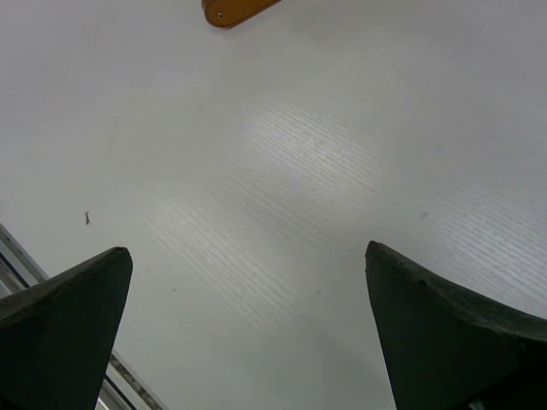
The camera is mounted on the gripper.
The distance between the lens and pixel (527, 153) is 10.2 in.
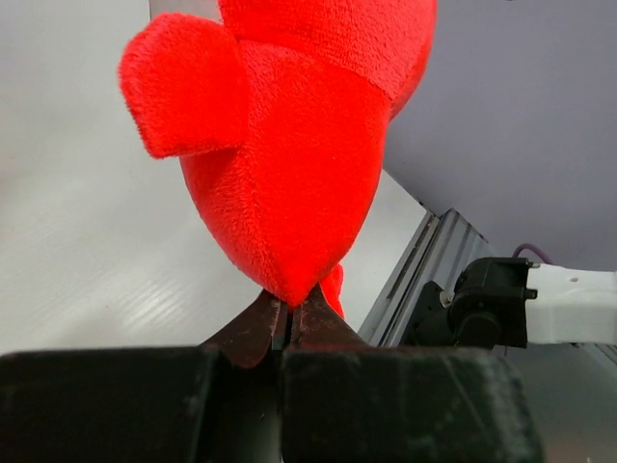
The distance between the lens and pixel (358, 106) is 4.1 in.
